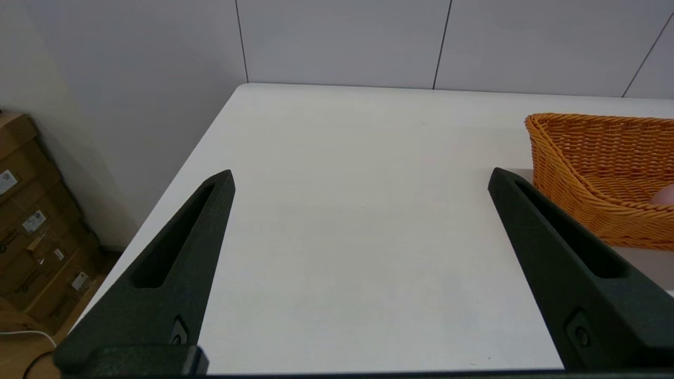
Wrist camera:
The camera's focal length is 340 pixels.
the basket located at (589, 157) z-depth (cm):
48
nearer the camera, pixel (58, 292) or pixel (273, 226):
pixel (273, 226)
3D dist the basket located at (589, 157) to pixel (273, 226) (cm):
45
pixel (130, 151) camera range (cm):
84
